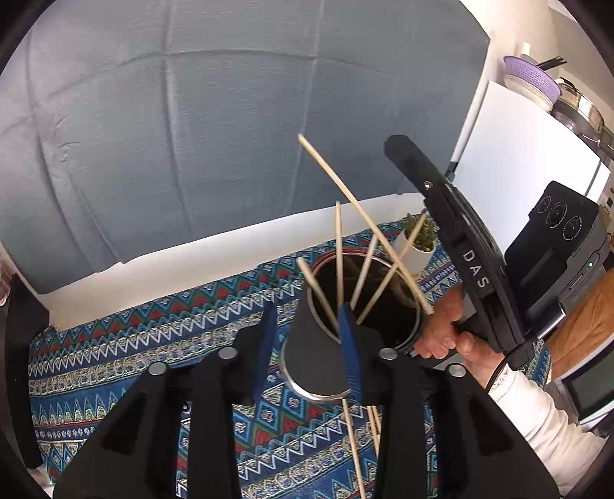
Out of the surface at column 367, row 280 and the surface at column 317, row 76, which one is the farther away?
The surface at column 317, row 76
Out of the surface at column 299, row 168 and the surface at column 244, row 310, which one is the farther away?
The surface at column 299, row 168
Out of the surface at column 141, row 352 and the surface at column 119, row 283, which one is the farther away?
The surface at column 119, row 283
